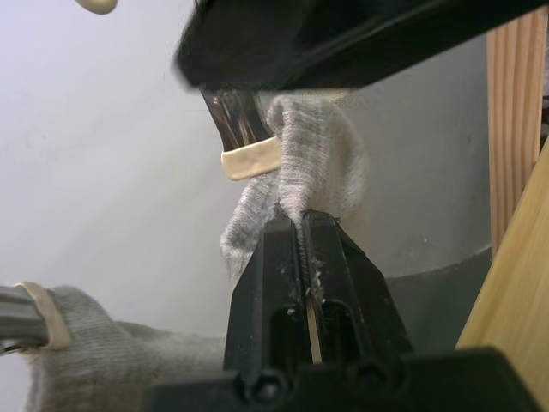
nearer item, point (238, 285) vs point (106, 343): point (238, 285)
point (29, 98) z distance from camera: 24.6 inches
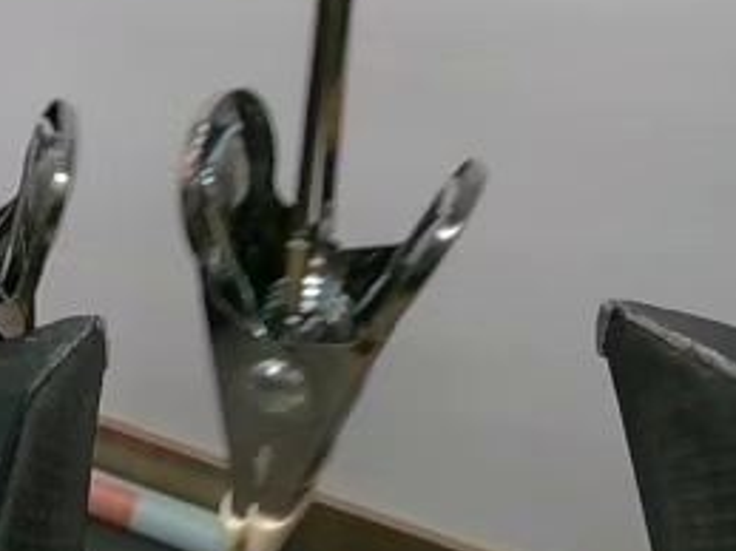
point (72, 481) z distance from camera: 3.4 inches
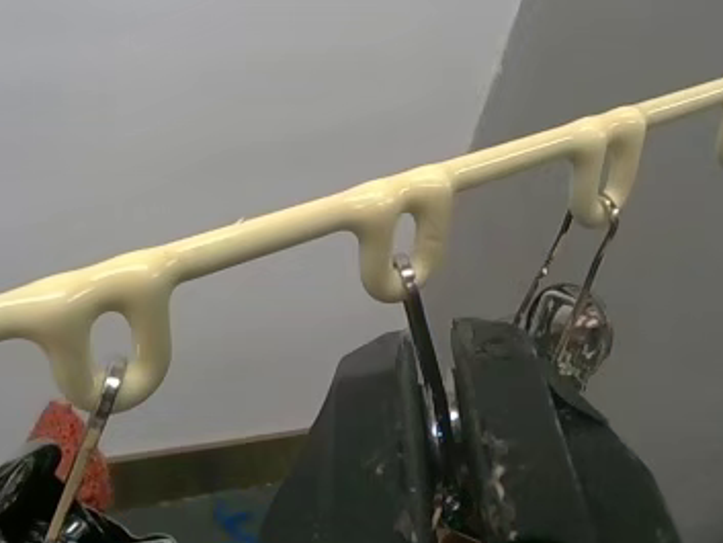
point (78, 287) z distance from camera: 3.8 inches
